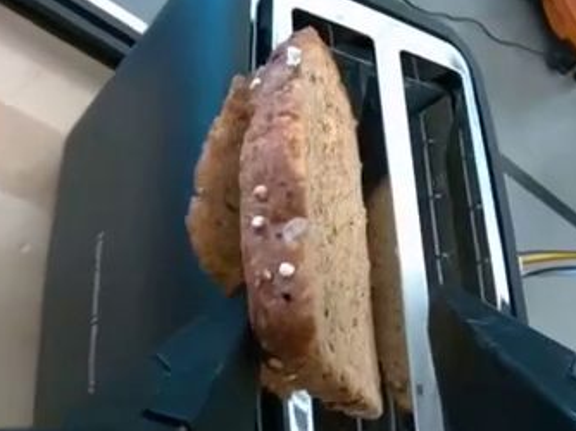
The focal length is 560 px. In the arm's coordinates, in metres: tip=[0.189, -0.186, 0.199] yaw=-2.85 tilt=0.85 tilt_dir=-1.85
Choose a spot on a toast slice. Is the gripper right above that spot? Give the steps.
Toast slice: pixel (380, 211)
Where the gripper would land: (359, 315)
Gap right in the picture ≈ 0.041 m
Gap up in the picture ≈ 0.041 m
Picture right, in the arm's axes = (cos(yaw), sin(yaw)) = (cos(-2.85), sin(-2.85)) = (-0.958, -0.287)
Picture up, in the arm's axes = (-sin(yaw), cos(yaw)) = (0.287, -0.958)
Move = gap right × picture right + gap up × picture up = 0.041 × (-0.958, -0.287) + 0.041 × (0.287, -0.958) = (-0.028, -0.051) m
Goal = tip + move = (0.189, -0.186) + (-0.028, -0.051) = (0.161, -0.237) m
Distance to move = √((-0.028)² + (-0.051)²) = 0.058 m
Lined up (within 0.02 m)? 0.058 ≥ 0.02, so no
